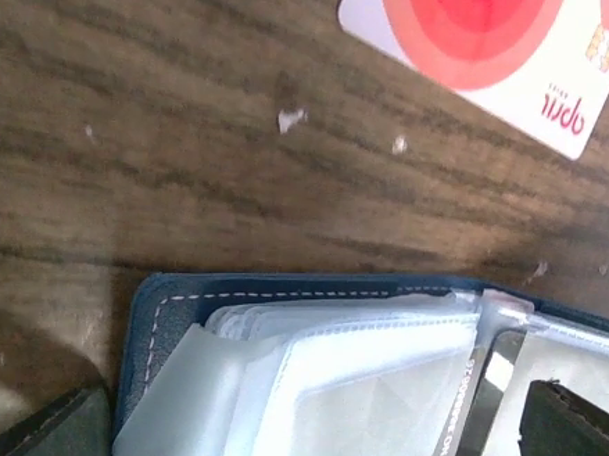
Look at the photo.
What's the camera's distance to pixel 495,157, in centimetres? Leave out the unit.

13

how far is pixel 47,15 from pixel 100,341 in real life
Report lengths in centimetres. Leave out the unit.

5

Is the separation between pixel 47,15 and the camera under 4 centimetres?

no

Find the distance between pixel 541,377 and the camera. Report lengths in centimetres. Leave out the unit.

12

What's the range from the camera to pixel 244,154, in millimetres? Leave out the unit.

96

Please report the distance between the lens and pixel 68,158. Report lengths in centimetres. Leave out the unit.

8

